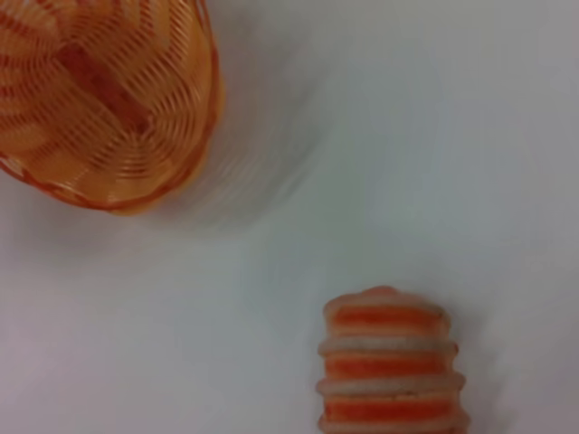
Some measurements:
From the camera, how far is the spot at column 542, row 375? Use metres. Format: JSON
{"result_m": 0.242}
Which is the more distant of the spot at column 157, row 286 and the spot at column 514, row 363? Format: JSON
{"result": "spot at column 157, row 286"}
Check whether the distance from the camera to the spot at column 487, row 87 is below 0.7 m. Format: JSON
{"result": true}
